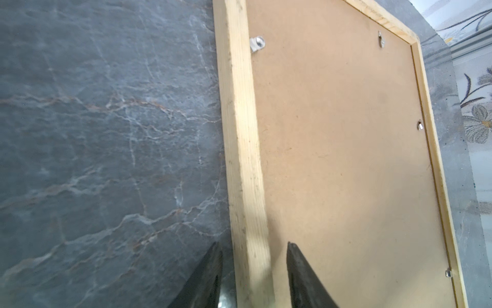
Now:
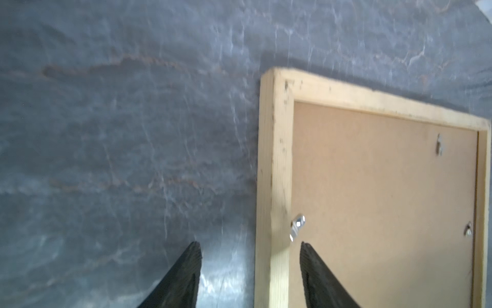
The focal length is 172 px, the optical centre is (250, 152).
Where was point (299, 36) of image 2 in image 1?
out of view
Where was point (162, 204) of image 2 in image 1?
[125, 127]
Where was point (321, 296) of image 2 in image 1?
on the gripper
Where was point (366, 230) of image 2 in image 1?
[346, 159]
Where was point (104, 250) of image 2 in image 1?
[54, 177]
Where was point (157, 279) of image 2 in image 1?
[128, 213]
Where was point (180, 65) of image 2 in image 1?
out of view
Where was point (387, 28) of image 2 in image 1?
out of view
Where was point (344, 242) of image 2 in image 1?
[327, 169]
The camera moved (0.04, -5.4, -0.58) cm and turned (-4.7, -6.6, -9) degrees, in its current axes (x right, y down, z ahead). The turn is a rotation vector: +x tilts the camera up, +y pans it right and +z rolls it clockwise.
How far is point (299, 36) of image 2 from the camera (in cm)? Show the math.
Match in image 1: out of view, so can't triangulate
Depth by eye ≈ 12.9 cm
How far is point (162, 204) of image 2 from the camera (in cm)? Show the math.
Match in image 1: (125, 127)
Lens distortion: small
Corrected for the turn = (125, 127) rotated by (4.7, 6.6, 9) degrees = (157, 98)
Shift in y = 98 − 204 = -106 px
Pixels from centre = 98 − 152 = -54 px
Depth = (focal length × move down − pixels from centre × move ahead) ÷ shift = (172 × (-5.4) − (-54) × (-0.58)) ÷ (-106) = (-928.8 − 31.32) ÷ (-106) = -960.12 ÷ (-106) = 9.1 cm
